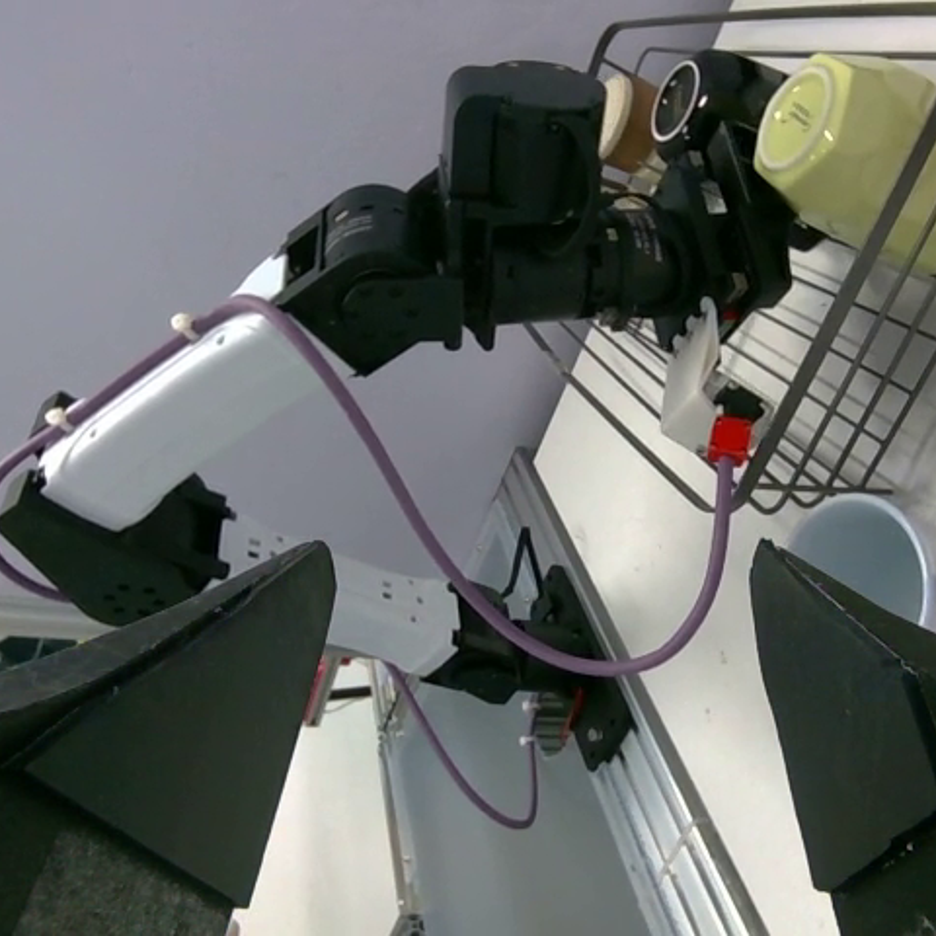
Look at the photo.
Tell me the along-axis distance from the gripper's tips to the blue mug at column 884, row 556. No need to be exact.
12 cm.
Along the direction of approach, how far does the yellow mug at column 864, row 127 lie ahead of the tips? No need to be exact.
24 cm.
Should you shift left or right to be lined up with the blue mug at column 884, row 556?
Right.
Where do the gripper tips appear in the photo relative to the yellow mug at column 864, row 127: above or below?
Below.
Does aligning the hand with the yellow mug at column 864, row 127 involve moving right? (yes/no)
Yes.
